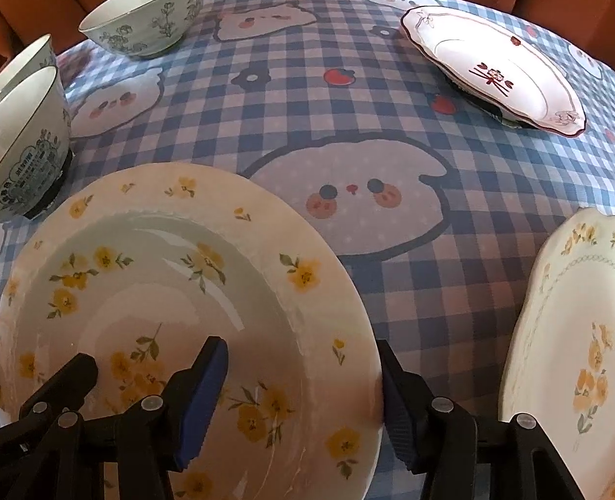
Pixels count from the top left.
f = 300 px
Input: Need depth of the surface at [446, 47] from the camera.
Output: Roughly 0.209 m
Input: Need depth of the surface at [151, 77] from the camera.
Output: Roughly 0.211 m
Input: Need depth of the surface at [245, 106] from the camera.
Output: Roughly 0.187 m
